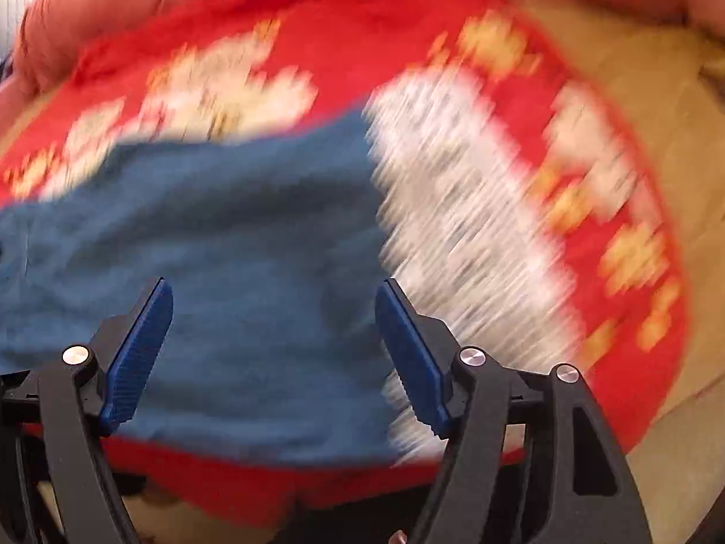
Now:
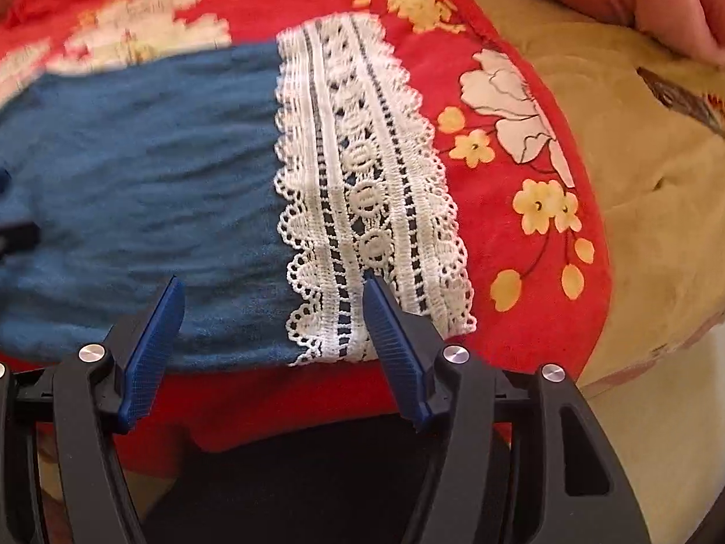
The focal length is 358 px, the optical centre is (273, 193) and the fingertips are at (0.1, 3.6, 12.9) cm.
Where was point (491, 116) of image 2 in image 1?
[580, 167]
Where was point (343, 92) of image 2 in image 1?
[441, 166]
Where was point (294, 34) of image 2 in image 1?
[384, 98]
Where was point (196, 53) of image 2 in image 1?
[283, 119]
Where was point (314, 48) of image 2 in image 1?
[403, 112]
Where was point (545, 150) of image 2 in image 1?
[631, 194]
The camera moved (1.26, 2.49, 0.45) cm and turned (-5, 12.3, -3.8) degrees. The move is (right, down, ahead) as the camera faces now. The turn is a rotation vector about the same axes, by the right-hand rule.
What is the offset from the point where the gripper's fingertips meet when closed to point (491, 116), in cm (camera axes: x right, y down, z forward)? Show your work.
In image 1: (580, 167)
Lens distortion: too large to triangulate
Estimated depth ≈ 16.2 cm
Right of the camera ≈ 11.6 cm
Down from the camera ≈ -4.1 cm
From the fingertips = (right, down, depth) - fingertips = (11.6, -4.1, 16.2) - (0.1, 3.6, 12.9) = (11.5, -7.7, 3.3) cm
Would the fingertips close on that exact spot? no
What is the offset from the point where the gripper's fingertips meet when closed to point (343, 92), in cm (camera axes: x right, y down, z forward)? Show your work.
In image 1: (441, 166)
Lens distortion: small
With the camera's turn undone = (441, 166) rotated by (5, -12.3, 3.8) degrees = (358, 145)
Disparity in y = 145 - 92 = 53 px
Pixels from centre = 145 - 193 = -48 px
Depth = (focal length · move down - pixels from centre · move ahead) / disparity = (358 · 2.49 - (-48) · 0.45) / 53 = (891.42 - (-21.6)) / 53 = 913.02 / 53 = 17.2 cm
Right of the camera ≈ 3.5 cm
Down from the camera ≈ -5.0 cm
From the fingertips = (right, down, depth) - fingertips = (3.5, -5.0, 17.2) - (0.1, 3.6, 12.9) = (3.4, -8.6, 4.3) cm
Would the fingertips close on that exact spot? no
